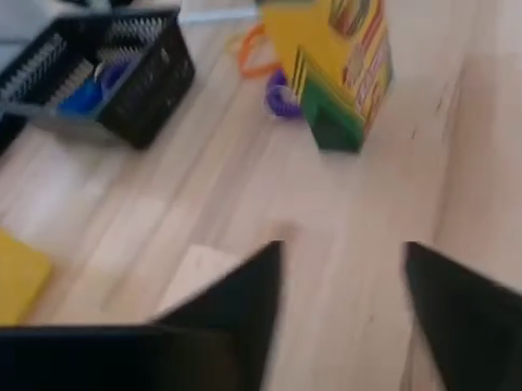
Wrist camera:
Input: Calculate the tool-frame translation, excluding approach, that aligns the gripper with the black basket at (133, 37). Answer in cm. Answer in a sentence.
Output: The in-plane displacement from the gripper axis to the black basket at (133, 37) amounts to 17 centimetres to the left and 8 centimetres up.
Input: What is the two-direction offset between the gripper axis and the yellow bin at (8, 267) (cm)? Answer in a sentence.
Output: To line the gripper up with the yellow bin at (8, 267) in its own frame, it should move 19 centimetres to the left and 5 centimetres down.
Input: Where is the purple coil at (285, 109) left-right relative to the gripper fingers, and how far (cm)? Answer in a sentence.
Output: The off-center distance of the purple coil at (285, 109) from the gripper centerline is 3 centimetres to the left.
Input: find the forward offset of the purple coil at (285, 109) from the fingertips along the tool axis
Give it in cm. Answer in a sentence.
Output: Ignoring sideways offset, the purple coil at (285, 109) is ahead of the fingertips along the approach axis by 15 centimetres.
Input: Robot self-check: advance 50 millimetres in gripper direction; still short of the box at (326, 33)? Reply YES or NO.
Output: YES.
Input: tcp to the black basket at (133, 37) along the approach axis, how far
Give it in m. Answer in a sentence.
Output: The black basket at (133, 37) lies ahead of the gripper tips, along the gripper axis, by 0.23 metres.
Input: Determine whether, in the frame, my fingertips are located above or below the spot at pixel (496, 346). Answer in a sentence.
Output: In the frame, the fingertips are above the spot at pixel (496, 346).
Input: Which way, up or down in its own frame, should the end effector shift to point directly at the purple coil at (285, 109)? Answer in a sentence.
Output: In the gripper's frame, the vertical direction toward the purple coil at (285, 109) is up.
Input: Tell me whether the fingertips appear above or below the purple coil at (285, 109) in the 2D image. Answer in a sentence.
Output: The fingertips appear below the purple coil at (285, 109) in the 2D image.
